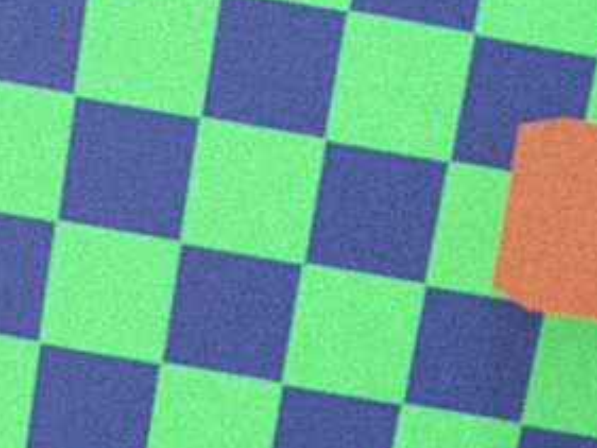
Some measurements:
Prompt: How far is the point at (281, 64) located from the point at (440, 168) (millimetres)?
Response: The distance is about 27mm.

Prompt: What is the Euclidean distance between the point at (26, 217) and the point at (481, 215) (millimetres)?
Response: About 64mm, straight-line.

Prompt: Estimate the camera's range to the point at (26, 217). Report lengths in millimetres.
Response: Around 146mm.

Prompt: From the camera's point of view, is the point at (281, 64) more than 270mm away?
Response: no

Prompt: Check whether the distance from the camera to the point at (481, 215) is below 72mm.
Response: no

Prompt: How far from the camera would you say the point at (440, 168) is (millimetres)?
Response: The camera is 146mm from the point at (440, 168).

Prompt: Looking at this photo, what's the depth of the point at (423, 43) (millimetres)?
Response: Estimated at 145mm.

